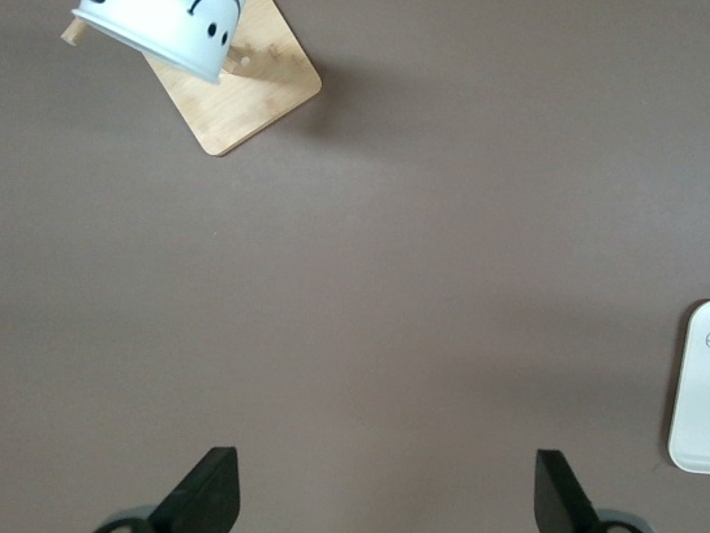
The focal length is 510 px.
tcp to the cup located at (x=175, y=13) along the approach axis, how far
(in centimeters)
17.2

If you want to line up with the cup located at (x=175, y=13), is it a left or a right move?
left

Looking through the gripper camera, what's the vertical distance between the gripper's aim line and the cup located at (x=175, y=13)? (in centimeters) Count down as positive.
-22.0

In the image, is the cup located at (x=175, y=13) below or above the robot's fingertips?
above

